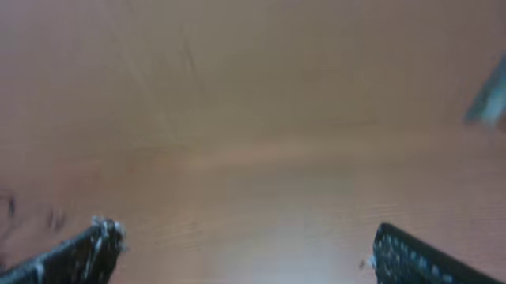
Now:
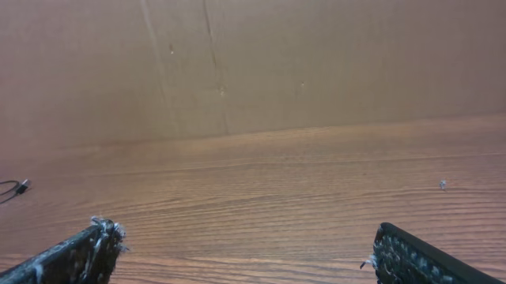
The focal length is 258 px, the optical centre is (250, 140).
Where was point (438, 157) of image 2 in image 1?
[385, 183]
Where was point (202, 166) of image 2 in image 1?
[208, 192]
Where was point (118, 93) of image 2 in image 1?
[115, 123]
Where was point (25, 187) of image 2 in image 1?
[63, 219]
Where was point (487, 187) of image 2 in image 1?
[409, 216]
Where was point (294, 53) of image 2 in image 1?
[276, 89]
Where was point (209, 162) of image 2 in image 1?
[213, 186]
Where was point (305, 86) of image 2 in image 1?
[286, 113]
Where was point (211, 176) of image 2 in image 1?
[218, 204]
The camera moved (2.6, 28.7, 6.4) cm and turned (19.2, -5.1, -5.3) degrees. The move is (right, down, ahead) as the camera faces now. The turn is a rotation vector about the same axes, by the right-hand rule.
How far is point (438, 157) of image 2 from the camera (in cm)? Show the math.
In image 1: (385, 183)
Lens distortion: small
Without the rotation = (385, 183) rotated by (-19.2, 5.1, 5.3) degrees = (428, 304)
Parallax in y = 304 - 157 = 147 px
Pixels from centre = 304 - 140 = 164 px
Depth = (focal length × move down - pixels from centre × move ahead) / parallax = (258 × 28.7 - 164 × 6.4) / 147 = (7404.6 - 1049.6) / 147 = 6355 / 147 = 43.2 cm
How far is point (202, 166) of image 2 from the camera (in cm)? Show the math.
In image 1: (208, 192)
Lens distortion: small
Without the rotation = (208, 192) rotated by (-19.2, 5.1, 5.3) degrees = (218, 287)
Parallax in y = 287 - 166 = 121 px
Pixels from centre = 287 - 140 = 147 px
Depth = (focal length × move down - pixels from centre × move ahead) / parallax = (258 × 28.7 - 147 × 6.4) / 121 = (7404.6 - 940.8) / 121 = 6463.8 / 121 = 53.4 cm
